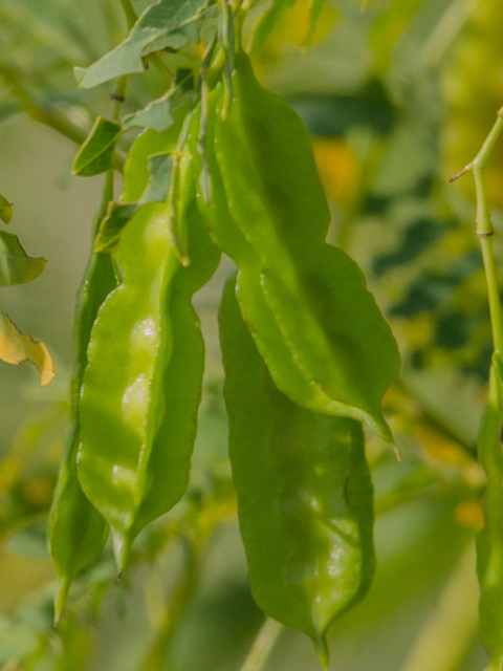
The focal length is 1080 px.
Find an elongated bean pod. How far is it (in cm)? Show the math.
Pixel: (68, 496)
Edges: (56, 619), (100, 213)
Apparent span = sqrt((100 - 56)**2 + (619 - 213)**2) = 408 px
Real span ~ 8.4 cm
Distance = focal length * real span / apparent span = 1080 * 8.4 / 408 = 22.2 cm
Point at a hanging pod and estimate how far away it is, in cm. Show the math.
Pixel: (145, 375)
Edges: (119, 570), (167, 199)
Apparent span = sqrt((167 - 119)**2 + (570 - 199)**2) = 374 px
Real span ~ 7.4 cm
Distance = focal length * real span / apparent span = 1080 * 7.4 / 374 = 21.4 cm
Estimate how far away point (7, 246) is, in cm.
21.5
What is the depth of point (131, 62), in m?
0.201
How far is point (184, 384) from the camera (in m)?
0.217
